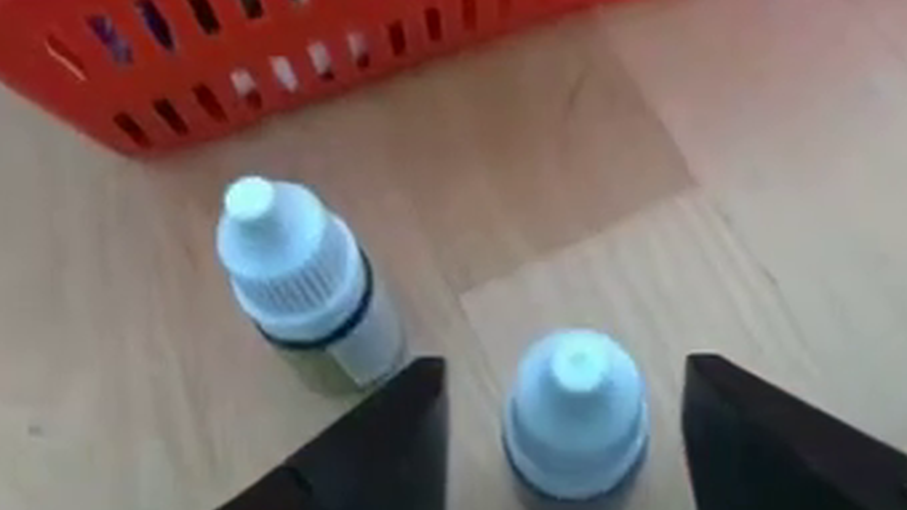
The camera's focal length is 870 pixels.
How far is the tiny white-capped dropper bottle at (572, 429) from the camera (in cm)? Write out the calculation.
Real size ≈ 1.8 cm
Edge pixels: (502, 429), (649, 429)
Apparent size = 649 − 502 = 147 px
Depth = focal length × real size / apparent size = 870 × 1.8 / 147 = 10.7 cm
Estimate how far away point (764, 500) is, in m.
0.082
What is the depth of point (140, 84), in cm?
14.0
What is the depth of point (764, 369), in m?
0.139
